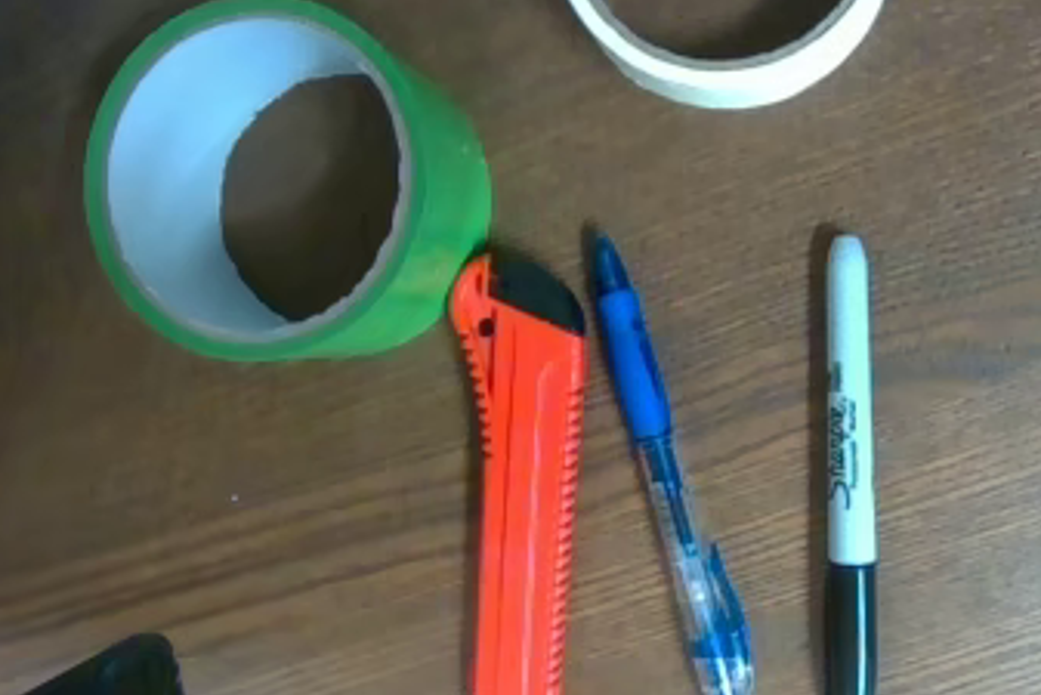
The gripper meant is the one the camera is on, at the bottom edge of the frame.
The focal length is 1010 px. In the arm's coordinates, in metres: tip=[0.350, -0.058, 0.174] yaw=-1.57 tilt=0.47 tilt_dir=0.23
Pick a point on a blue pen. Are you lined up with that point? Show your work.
Blue pen: at (705, 600)
Where the gripper would land: (750, 465)
Gap right in the picture ≈ -0.011 m
Gap up in the picture ≈ -0.036 m
Picture right, in the arm's axes = (cos(yaw), sin(yaw)) = (cos(-1.57), sin(-1.57)) = (0.001, -1.000)
Picture up, in the arm's axes = (-sin(yaw), cos(yaw)) = (1.000, 0.001)
Move = gap right × picture right + gap up × picture up = -0.011 × (0.001, -1.000) + (-0.036) × (1.000, 0.001) = (-0.036, 0.011) m
Goal = tip + move = (0.350, -0.058) + (-0.036, 0.011) = (0.314, -0.047) m
Distance to move = √((-0.036)² + 0.011²) = 0.038 m
Lined up (within 0.02 m)? 0.038 ≥ 0.02, so no
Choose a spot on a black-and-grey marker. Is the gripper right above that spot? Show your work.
Black-and-grey marker: at (851, 430)
Where the gripper would land: (750, 465)
Gap right in the picture ≈ 0.027 m
Gap up in the picture ≈ 0.011 m
Picture right, in the arm's axes = (cos(yaw), sin(yaw)) = (cos(-1.57), sin(-1.57)) = (0.001, -1.000)
Picture up, in the arm's axes = (-sin(yaw), cos(yaw)) = (1.000, 0.001)
Move = gap right × picture right + gap up × picture up = 0.027 × (0.001, -1.000) + 0.011 × (1.000, 0.001) = (0.011, -0.027) m
Goal = tip + move = (0.350, -0.058) + (0.011, -0.027) = (0.361, -0.085) m
Distance to move = √(0.011² + (-0.027)²) = 0.029 m
Lined up (within 0.02 m)? 0.029 ≥ 0.02, so no
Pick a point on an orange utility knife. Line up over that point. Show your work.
Orange utility knife: at (514, 307)
Where the gripper would land: (750, 465)
Gap right in the picture ≈ -0.063 m
Gap up in the picture ≈ 0.043 m
Picture right, in the arm's axes = (cos(yaw), sin(yaw)) = (cos(-1.57), sin(-1.57)) = (0.001, -1.000)
Picture up, in the arm's axes = (-sin(yaw), cos(yaw)) = (1.000, 0.001)
Move = gap right × picture right + gap up × picture up = -0.063 × (0.001, -1.000) + 0.043 × (1.000, 0.001) = (0.043, 0.063) m
Goal = tip + move = (0.350, -0.058) + (0.043, 0.063) = (0.393, 0.005) m
Distance to move = √(0.043² + 0.063²) = 0.076 m
Lined up before moving (within 0.02 m)? 0.076 ≥ 0.02, so no
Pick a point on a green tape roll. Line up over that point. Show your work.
Green tape roll: at (254, 44)
Where the gripper would land: (750, 465)
Gap right in the picture ≈ -0.128 m
Gap up in the picture ≈ 0.110 m
Picture right, in the arm's axes = (cos(yaw), sin(yaw)) = (cos(-1.57), sin(-1.57)) = (0.001, -1.000)
Picture up, in the arm's axes = (-sin(yaw), cos(yaw)) = (1.000, 0.001)
Move = gap right × picture right + gap up × picture up = -0.128 × (0.001, -1.000) + 0.110 × (1.000, 0.001) = (0.110, 0.128) m
Goal = tip + move = (0.350, -0.058) + (0.110, 0.128) = (0.460, 0.070) m
Distance to move = √(0.110² + 0.128²) = 0.169 m
Lined up before moving (within 0.02 m)? 0.169 ≥ 0.02, so no
